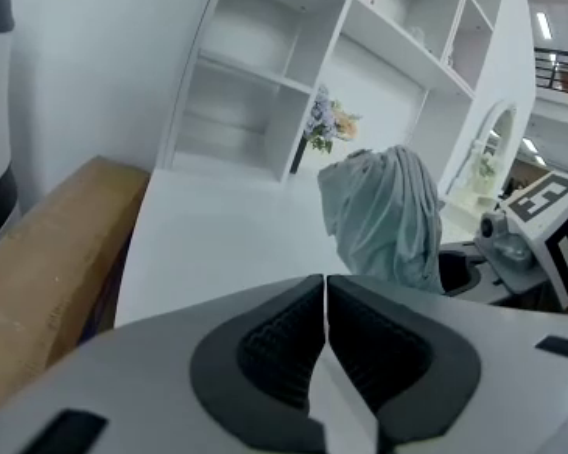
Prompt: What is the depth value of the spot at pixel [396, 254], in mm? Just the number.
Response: 138

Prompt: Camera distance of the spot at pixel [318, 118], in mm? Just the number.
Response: 544

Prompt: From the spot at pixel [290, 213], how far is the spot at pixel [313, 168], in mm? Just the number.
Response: 434

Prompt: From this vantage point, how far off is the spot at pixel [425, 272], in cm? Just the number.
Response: 14.5

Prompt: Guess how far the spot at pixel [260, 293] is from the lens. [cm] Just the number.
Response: 9.8

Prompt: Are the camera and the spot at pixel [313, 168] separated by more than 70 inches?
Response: No.

